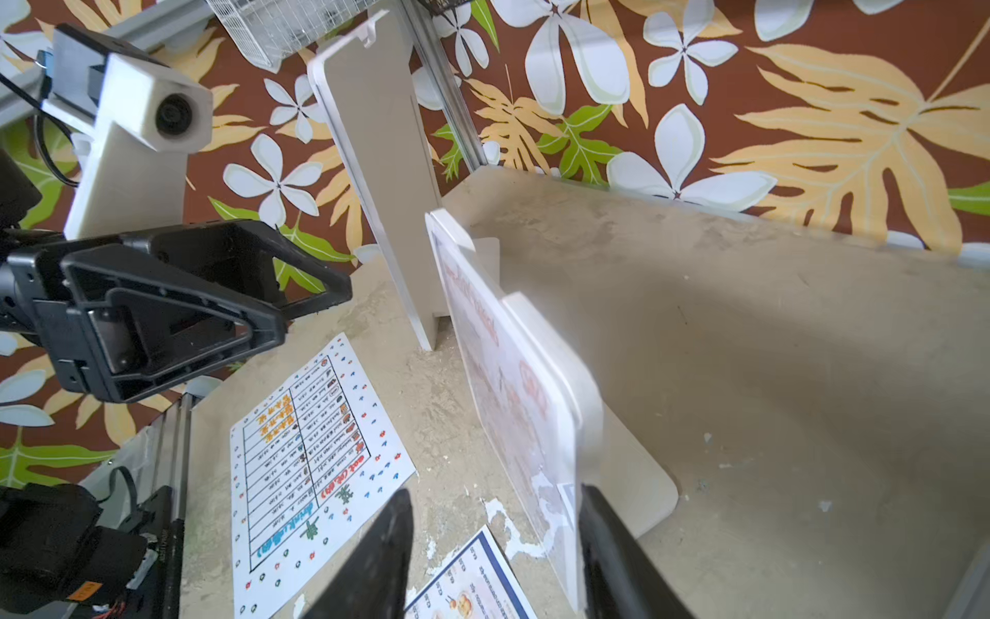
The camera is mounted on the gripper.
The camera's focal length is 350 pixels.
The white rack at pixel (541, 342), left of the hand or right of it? Right
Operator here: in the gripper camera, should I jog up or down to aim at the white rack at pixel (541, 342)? Up
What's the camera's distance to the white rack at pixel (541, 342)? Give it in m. 0.12 meters
